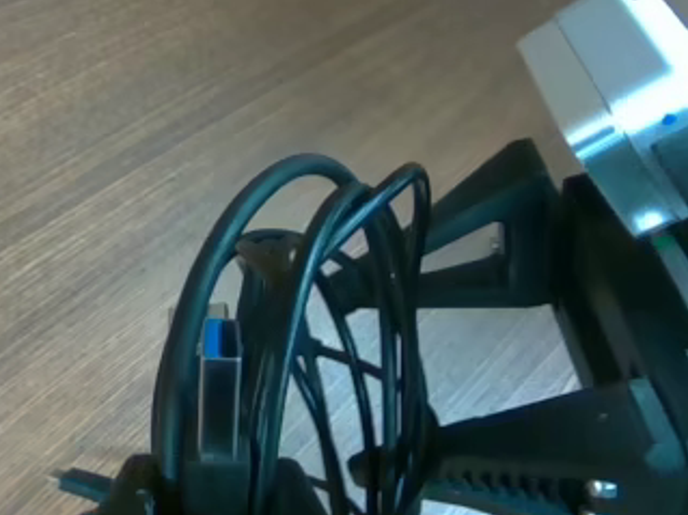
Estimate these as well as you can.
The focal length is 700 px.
1. How much distance separates the camera from the spot at pixel 507,216 in cm? Just the number.
22.7
2. Which sits further from the lens, the spot at pixel 42,354 or the spot at pixel 648,399?
spot at pixel 42,354
3. Depth of the spot at pixel 587,85 from the viewer in cm? Just the number.
15.0
4. the depth at the spot at pixel 139,315 in cm? Just the number.
34.5
5. Please determine how far apart the spot at pixel 251,37 and the spot at pixel 587,85 are. (Unit: cm) Just the number.
35.8
6. From where the camera sits, does the spot at pixel 251,37 lie nearer than the spot at pixel 583,444? Write 1 for yes and 0 for no.
0
7. how far apart the spot at pixel 42,354 and the spot at pixel 648,399
(Unit: cm) Just the number.
25.3
8. For the log: distance between the spot at pixel 583,444 and the spot at pixel 507,216 in cm? Just the number.
7.8
